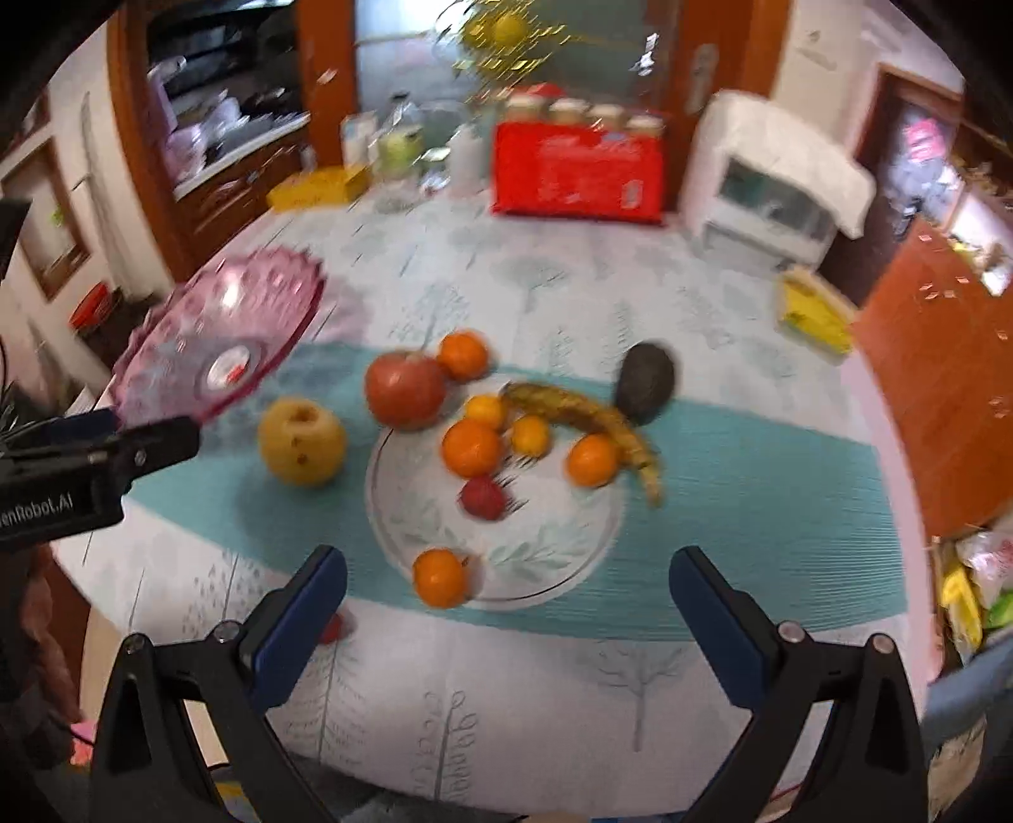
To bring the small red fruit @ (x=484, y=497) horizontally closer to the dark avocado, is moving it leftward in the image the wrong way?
yes

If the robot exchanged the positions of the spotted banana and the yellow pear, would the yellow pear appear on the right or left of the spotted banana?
right

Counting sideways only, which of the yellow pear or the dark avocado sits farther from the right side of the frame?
the yellow pear

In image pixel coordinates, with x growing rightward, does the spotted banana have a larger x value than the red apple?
yes

